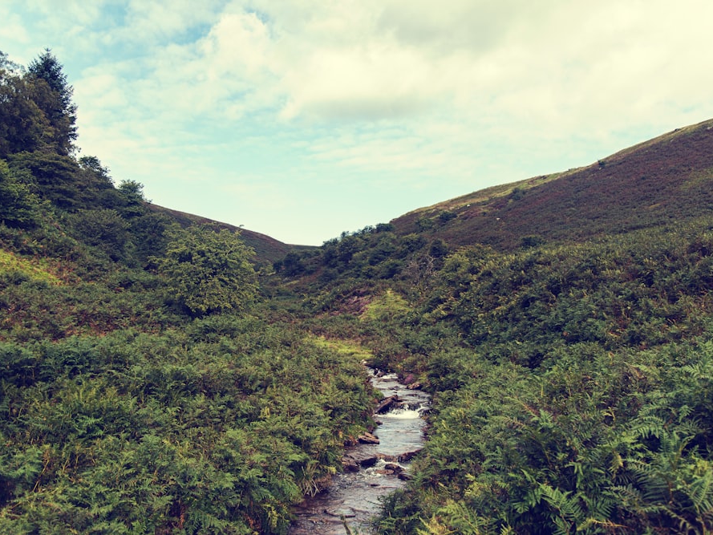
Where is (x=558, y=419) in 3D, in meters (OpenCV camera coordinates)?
(3.99, 3.02, 8.26)

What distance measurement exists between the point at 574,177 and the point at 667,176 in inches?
758

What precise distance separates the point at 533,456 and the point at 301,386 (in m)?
9.44

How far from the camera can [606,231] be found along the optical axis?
118 ft

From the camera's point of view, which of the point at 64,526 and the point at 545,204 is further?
the point at 545,204

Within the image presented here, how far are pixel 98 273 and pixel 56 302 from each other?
12584mm

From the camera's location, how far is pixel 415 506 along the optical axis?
29.9 feet

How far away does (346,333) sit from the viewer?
105 feet

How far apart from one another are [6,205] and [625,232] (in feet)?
148

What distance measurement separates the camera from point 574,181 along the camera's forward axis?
6370cm

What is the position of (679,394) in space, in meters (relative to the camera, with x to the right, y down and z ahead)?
(5.86, 2.30, 7.64)

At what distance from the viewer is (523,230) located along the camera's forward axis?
162ft

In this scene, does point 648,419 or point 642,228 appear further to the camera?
point 642,228

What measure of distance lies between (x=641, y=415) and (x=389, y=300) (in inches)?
1295

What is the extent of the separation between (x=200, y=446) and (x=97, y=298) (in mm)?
13935

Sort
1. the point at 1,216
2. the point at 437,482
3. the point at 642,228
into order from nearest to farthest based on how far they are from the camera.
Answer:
the point at 437,482 → the point at 1,216 → the point at 642,228

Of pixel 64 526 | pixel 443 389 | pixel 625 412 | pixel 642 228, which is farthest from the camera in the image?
pixel 642 228

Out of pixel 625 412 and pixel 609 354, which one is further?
pixel 609 354

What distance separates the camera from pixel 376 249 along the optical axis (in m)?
57.6

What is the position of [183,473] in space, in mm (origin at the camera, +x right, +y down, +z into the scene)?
(-3686, 4383, 8660)

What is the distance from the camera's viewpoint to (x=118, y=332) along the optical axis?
1596 centimetres

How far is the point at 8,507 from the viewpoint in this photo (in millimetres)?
7208

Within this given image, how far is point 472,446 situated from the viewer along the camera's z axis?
35.2 feet
